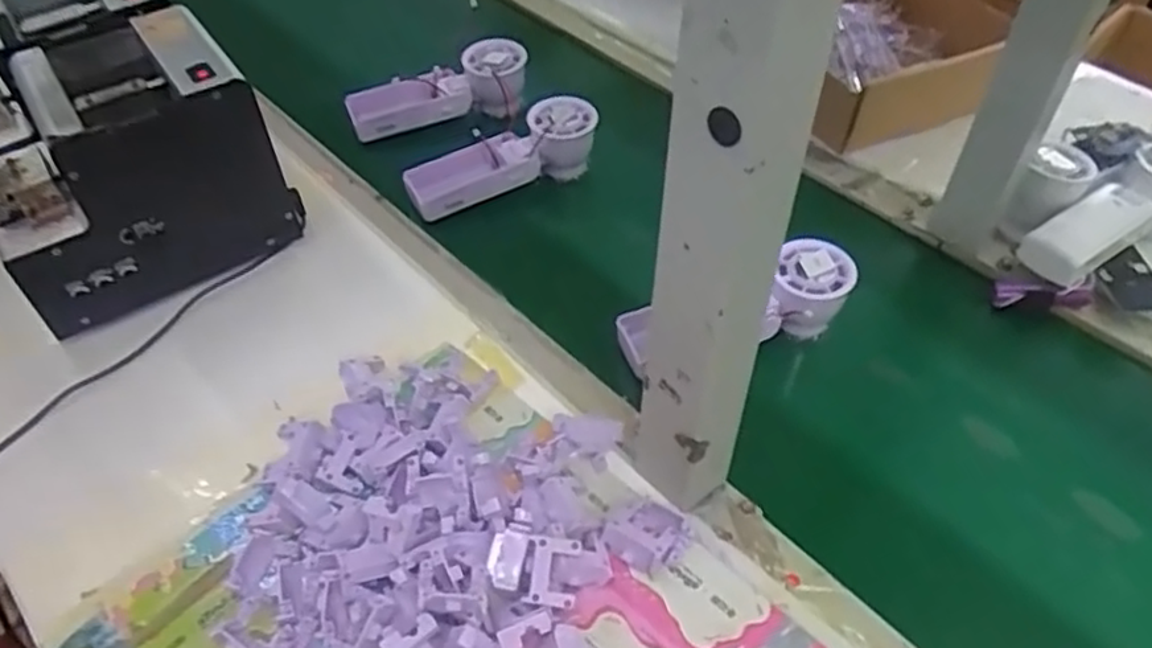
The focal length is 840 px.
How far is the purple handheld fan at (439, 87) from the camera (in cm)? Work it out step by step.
Endpoints: (345, 106), (525, 72)
Physical size ≈ 17.7 cm
Apparent size = √((525 − 345)² + (106 − 72)²) = 183 px
Depth = focal length × physical size / apparent size = 840 × 17.7 / 183 = 81.2 cm
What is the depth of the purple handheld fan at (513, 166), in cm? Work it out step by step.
Endpoints: (402, 181), (599, 122)
Physical size ≈ 18.0 cm
Apparent size = √((599 − 402)² + (181 − 122)²) = 206 px
Depth = focal length × physical size / apparent size = 840 × 18.0 / 206 = 73.4 cm
